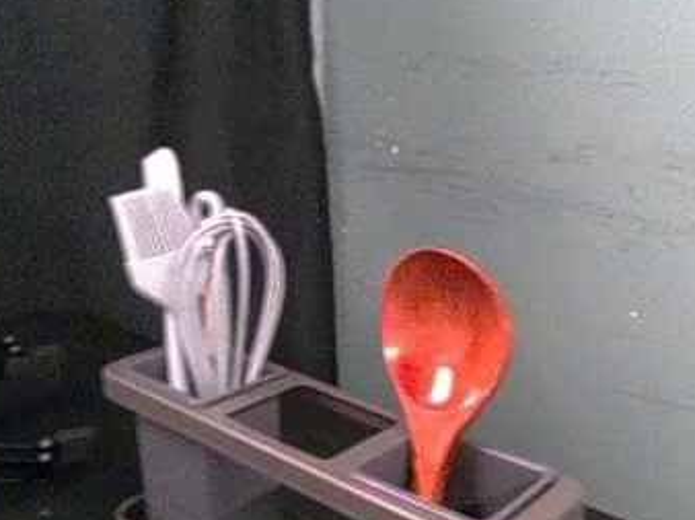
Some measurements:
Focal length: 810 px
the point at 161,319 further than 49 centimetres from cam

yep

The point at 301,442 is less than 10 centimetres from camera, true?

nope

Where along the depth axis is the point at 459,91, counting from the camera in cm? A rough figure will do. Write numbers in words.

ninety-one centimetres

